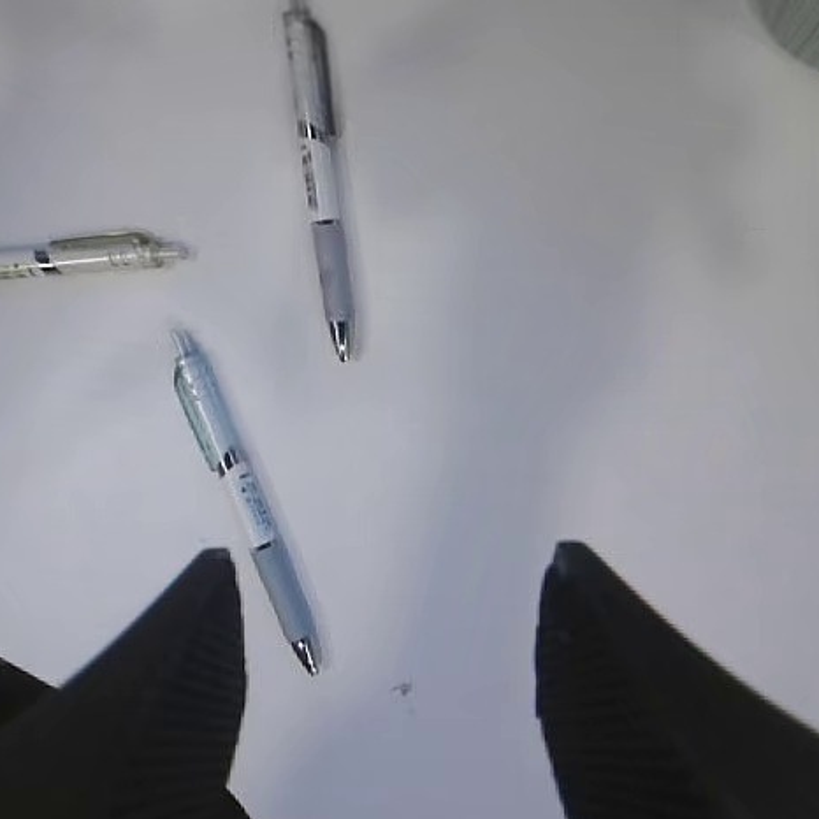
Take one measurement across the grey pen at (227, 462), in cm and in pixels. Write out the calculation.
True size ≈ 14.9 cm
Endpoints: (173, 333), (316, 671)
Size in the image = √((316 − 173)² + (671 − 333)²) = 367 px
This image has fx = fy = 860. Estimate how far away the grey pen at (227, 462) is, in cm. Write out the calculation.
Depth = focal length × true size ÷ size in the image = 860 × 14.9 ÷ 367 = 34.9 cm
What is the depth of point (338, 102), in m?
0.345
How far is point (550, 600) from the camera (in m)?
0.111
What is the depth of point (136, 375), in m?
0.364
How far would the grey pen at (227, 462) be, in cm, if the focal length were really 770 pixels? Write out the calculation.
Depth = focal length × true size ÷ size in the image = 770 × 14.9 ÷ 367 = 31.3 cm
